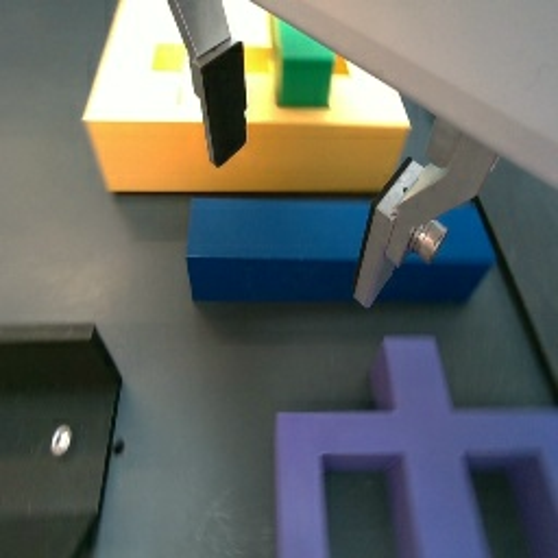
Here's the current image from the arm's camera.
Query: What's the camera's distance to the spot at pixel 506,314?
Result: approximately 24.5 cm
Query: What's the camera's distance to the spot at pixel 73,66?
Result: approximately 34.3 cm
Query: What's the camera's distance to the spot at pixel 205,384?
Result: approximately 20.7 cm
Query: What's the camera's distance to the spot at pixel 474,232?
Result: approximately 22.9 cm
